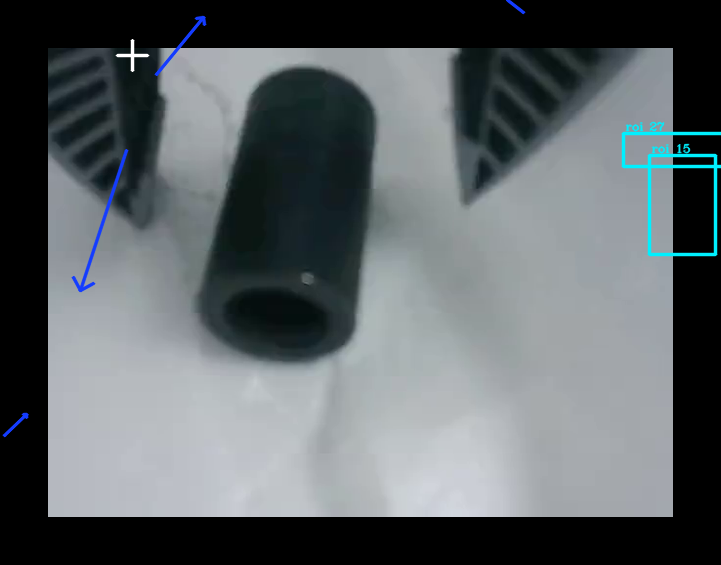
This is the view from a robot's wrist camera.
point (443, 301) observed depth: 4 in
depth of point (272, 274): 3 in
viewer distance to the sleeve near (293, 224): 3 in
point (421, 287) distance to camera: 4 in
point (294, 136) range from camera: 3 in
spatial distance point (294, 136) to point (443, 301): 2 in
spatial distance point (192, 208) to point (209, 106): 1 in
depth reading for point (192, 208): 4 in
